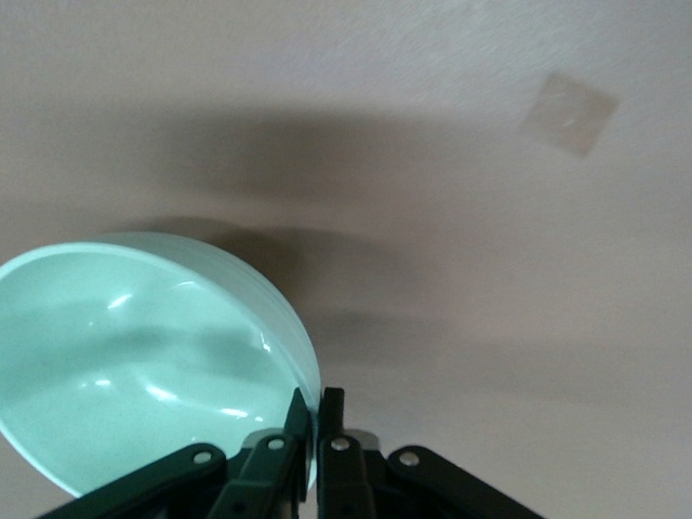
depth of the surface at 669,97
Approximately 0.156 meters.

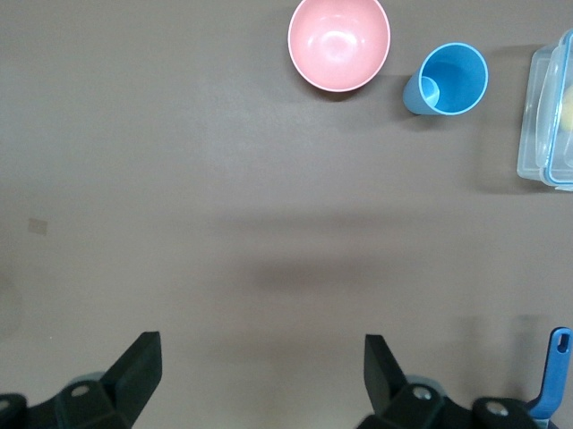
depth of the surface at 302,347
Approximately 0.580 meters.

